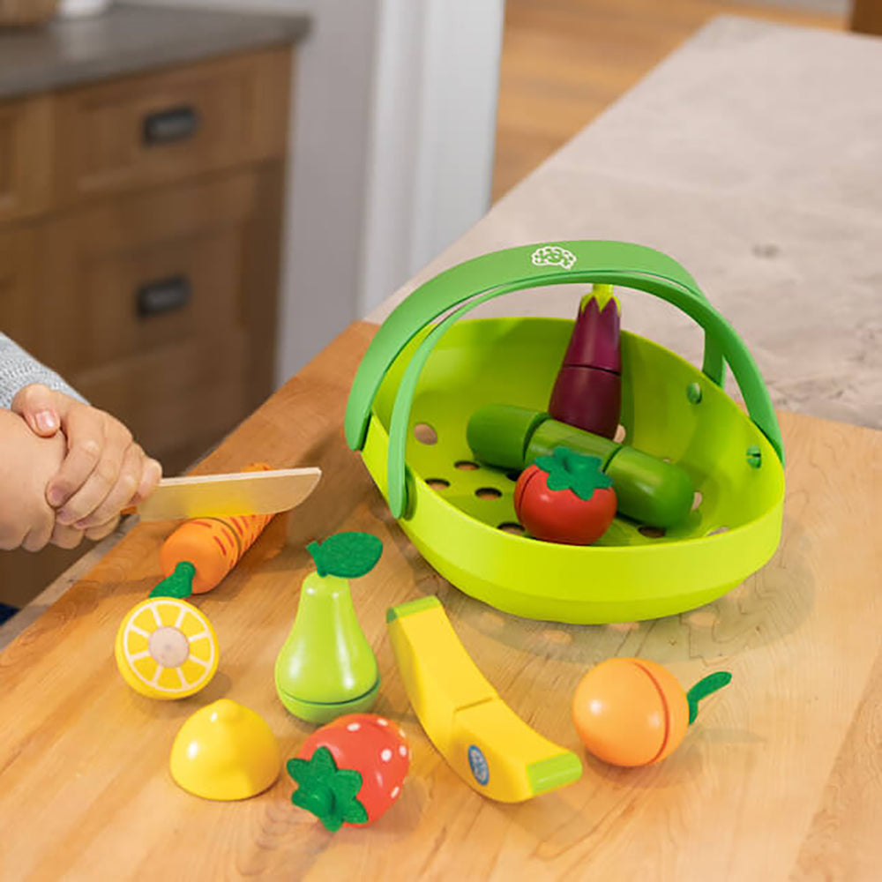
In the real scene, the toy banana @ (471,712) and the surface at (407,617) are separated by 7.2 centimeters, point to point.
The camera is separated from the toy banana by 98.5 centimeters.
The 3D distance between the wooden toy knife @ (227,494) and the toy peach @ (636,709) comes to 27.7 centimeters.
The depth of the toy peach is 98.6 centimeters.
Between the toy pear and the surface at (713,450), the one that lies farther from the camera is the surface at (713,450).
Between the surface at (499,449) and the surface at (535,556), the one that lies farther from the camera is the surface at (499,449).
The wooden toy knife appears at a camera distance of 112.6 centimeters.
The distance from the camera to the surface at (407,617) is 103.4 centimeters.
